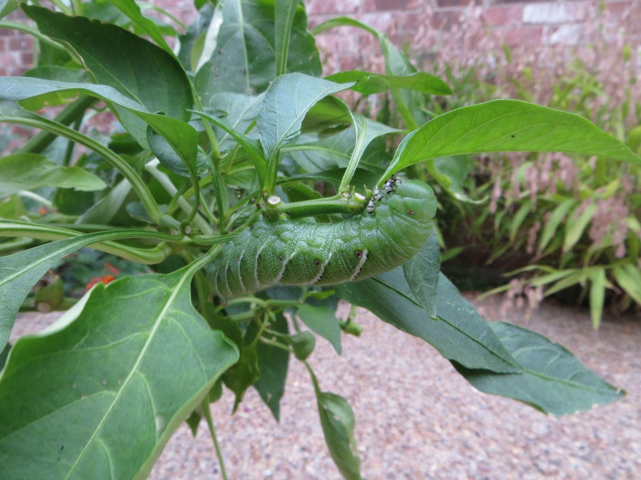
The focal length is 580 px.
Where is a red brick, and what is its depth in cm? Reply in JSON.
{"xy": [522, 36], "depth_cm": 242.0}
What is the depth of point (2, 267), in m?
0.380
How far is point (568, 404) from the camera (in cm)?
49.7
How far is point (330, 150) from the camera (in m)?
0.564
